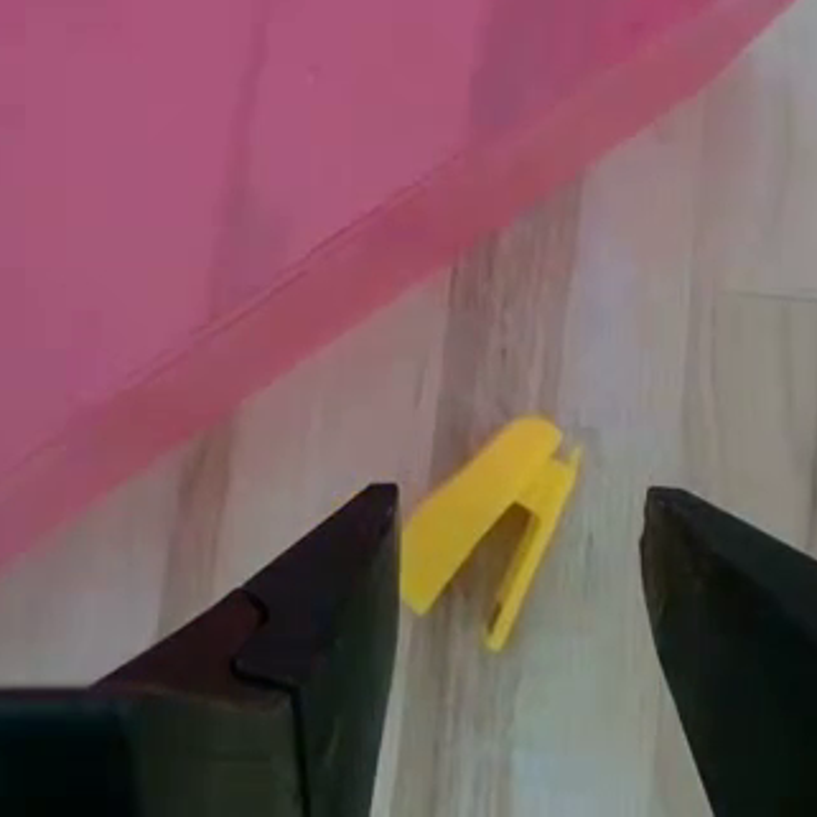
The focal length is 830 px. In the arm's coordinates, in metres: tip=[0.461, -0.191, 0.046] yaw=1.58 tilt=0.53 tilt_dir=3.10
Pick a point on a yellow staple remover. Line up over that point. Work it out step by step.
Yellow staple remover: at (487, 520)
Spot straight below the gripper: (494, 513)
Gap right in the image ~ -0.002 m
Gap up in the image ~ -0.001 m
Image right, in the arm's axes = (cos(yaw), sin(yaw)) = (cos(1.58), sin(1.58)) = (-0.009, 1.000)
Image up, in the arm's axes = (-sin(yaw), cos(yaw)) = (-1.000, -0.009)
Move = gap right * image right + gap up * image up = -0.002 * (-0.009, 1.000) + (-0.001) * (-1.000, -0.009) = (0.001, -0.002) m
Goal = tip + move = (0.461, -0.191) + (0.001, -0.002) = (0.462, -0.193) m
Distance to move = sqrt(0.001**2 + (-0.002)**2) = 0.002 m
Already lined up (within 0.02 m)? 0.002 < 0.02, so yes
